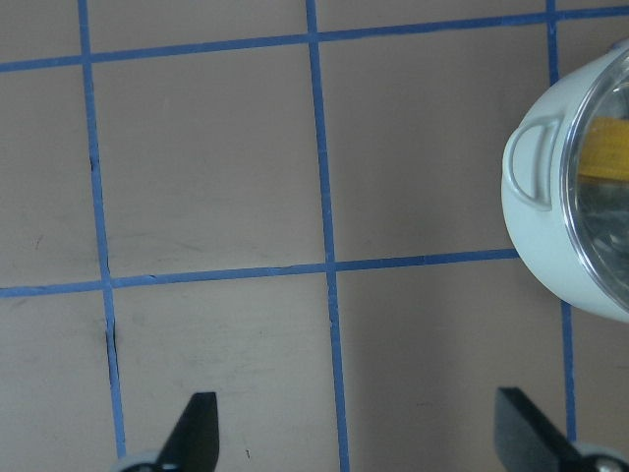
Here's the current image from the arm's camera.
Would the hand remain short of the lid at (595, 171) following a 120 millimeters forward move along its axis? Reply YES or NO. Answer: YES
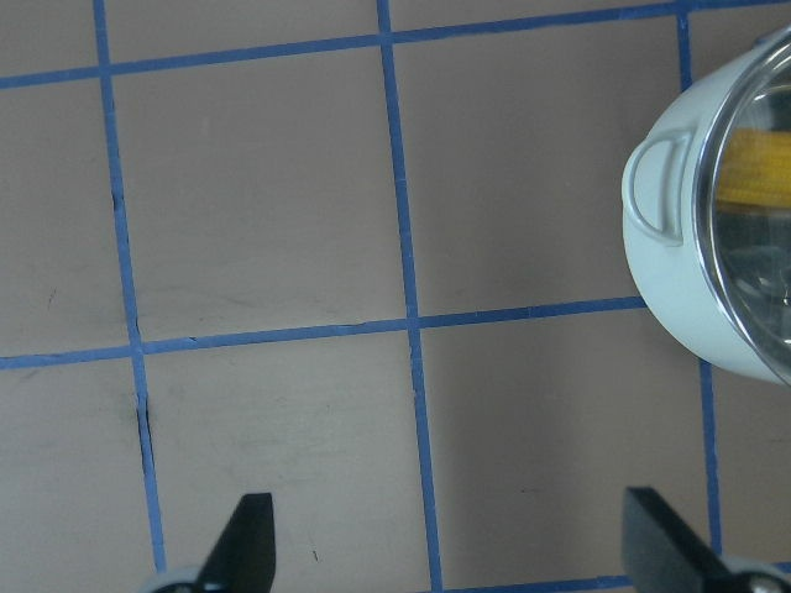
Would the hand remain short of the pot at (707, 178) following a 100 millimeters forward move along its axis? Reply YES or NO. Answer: YES
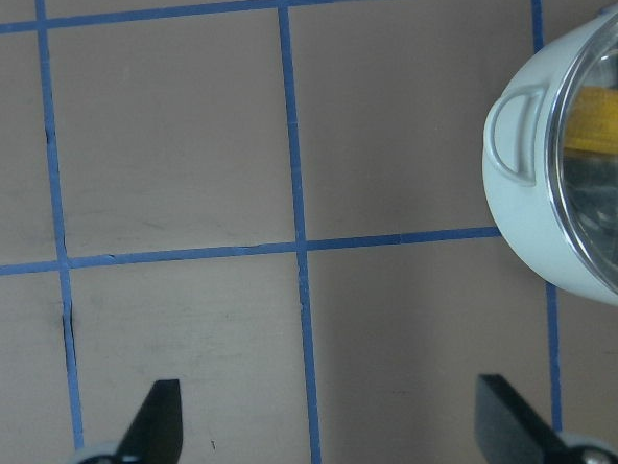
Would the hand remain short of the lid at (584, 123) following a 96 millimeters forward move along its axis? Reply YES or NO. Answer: YES
